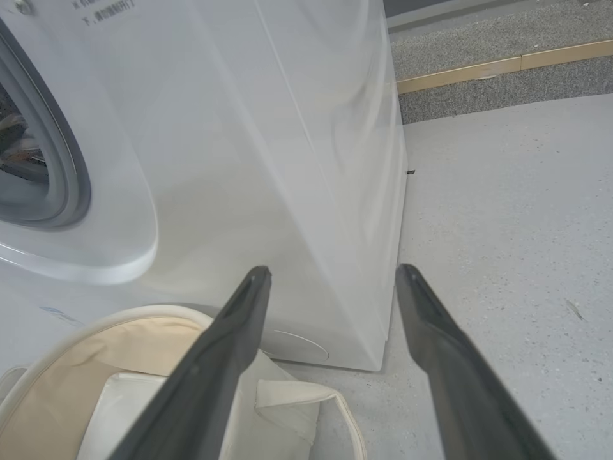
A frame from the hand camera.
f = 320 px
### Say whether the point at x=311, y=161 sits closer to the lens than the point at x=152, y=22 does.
no

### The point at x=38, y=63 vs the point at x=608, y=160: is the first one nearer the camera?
yes

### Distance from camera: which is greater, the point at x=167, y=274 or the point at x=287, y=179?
the point at x=167, y=274

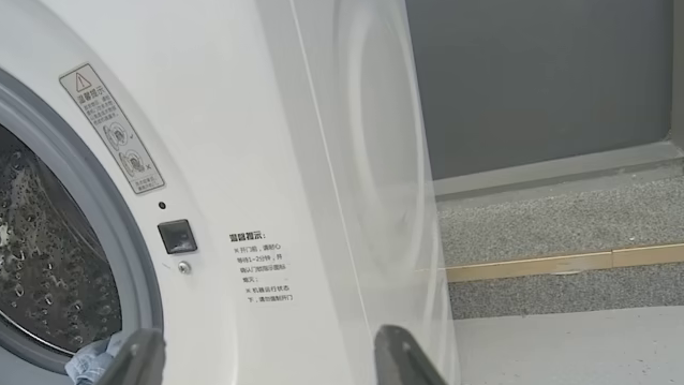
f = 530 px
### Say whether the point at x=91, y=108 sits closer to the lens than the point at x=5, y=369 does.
yes

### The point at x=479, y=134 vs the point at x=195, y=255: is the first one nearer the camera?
no

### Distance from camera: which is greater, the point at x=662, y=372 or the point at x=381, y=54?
the point at x=662, y=372

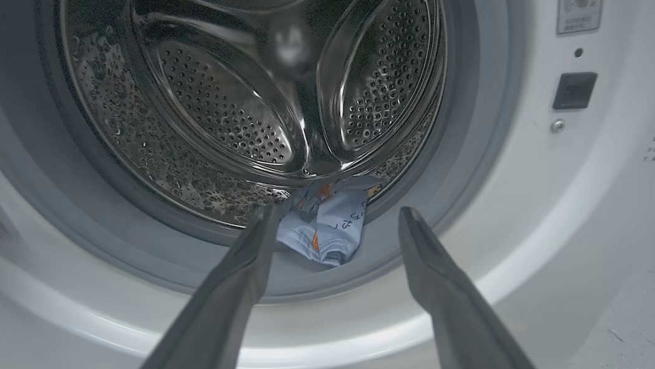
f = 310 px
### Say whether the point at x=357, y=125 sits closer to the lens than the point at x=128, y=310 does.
no

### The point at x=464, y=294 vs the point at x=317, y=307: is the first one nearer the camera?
yes

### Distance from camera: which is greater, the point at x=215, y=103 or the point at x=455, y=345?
the point at x=215, y=103

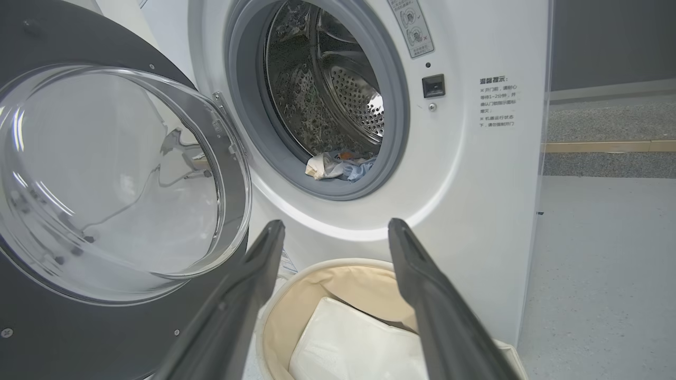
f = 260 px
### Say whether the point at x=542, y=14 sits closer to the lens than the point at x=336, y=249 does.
yes

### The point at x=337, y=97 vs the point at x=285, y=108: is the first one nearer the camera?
no

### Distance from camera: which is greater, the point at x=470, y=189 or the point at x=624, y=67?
the point at x=624, y=67

